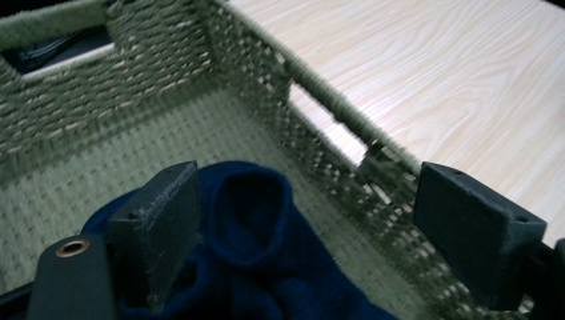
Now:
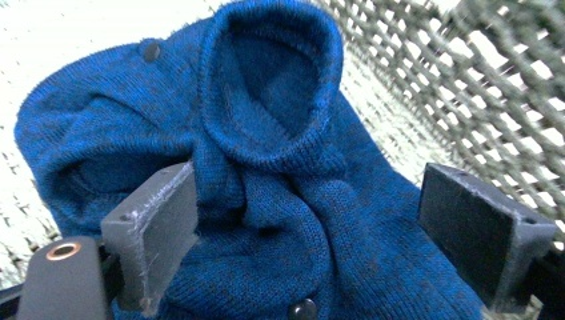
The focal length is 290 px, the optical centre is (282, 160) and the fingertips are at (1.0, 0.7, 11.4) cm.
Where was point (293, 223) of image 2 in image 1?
[263, 310]
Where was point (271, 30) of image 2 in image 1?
[253, 182]
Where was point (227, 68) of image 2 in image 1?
[221, 207]
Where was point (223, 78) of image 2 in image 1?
[221, 211]
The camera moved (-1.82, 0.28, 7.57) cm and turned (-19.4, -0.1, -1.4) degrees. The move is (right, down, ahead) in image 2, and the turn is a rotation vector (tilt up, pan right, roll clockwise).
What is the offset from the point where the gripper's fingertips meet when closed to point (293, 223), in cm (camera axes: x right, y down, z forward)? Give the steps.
In image 1: (263, 310)
Lens distortion: small
Without the rotation = (263, 310) rotated by (19.4, 0.1, 1.4) degrees = (263, 200)
Parallax in x = 263 - 293 = -30 px
Pixels from centre = 263 - 282 = -19 px
Depth = (focal length × move right - pixels from centre × move ahead) / parallax = (290 × (-1.82) - (-19) × 7.57) / (-30) = (-527.8 - (-143.83)) / (-30) = -383.97 / (-30) = 12.8 cm
Right of the camera = (x - centre x) × depth / focal length = (293 - 282) × 12.8 / 290 = 0.5 cm
Down from the camera = (y - centre y) × depth / focal length = (223 - 160) × 12.8 / 290 = 2.8 cm
Offset = (right, down, depth) - fingertips = (0.5, 2.8, 12.8) - (1.0, 0.7, 11.4) = (-0.5, 2.1, 1.4) cm
Would the fingertips close on that exact spot? no
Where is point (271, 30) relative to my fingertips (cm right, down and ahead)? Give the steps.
In image 1: (253, 182)
Lens distortion: small
Without the rotation = (253, 182) rotated by (19.4, 0.1, 1.4) degrees = (253, 81)
Parallax in y = 81 - 30 = 51 px
Pixels from centre = 81 - 160 = -79 px
Depth = (focal length × move down - pixels from centre × move ahead) / parallax = (290 × 0.28 - (-79) × 7.57) / 51 = (81.2 - (-598.03)) / 51 = 679.23 / 51 = 13.3 cm
Right of the camera = (x - centre x) × depth / focal length = (271 - 282) × 13.3 / 290 = -0.5 cm
Down from the camera = (y - centre y) × depth / focal length = (30 - 160) × 13.3 / 290 = -6.0 cm
Offset = (right, down, depth) - fingertips = (-0.5, -6.0, 13.3) - (1.0, 0.7, 11.4) = (-1.5, -6.7, 1.9) cm
Would the fingertips close on that exact spot? no
